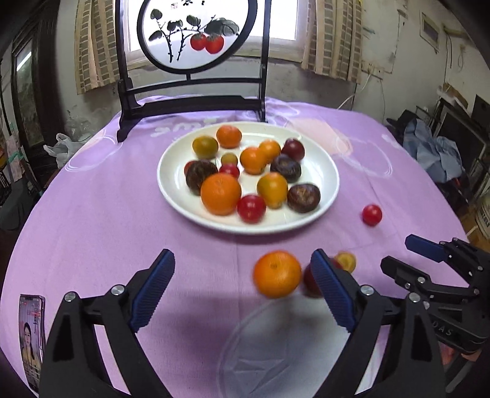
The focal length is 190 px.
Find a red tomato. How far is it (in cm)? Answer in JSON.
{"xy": [250, 208], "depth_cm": 19.3}
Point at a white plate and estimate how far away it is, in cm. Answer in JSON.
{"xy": [318, 169], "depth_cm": 27.4}
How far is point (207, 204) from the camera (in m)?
0.20
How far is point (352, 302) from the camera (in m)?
0.06
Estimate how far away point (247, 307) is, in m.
0.15
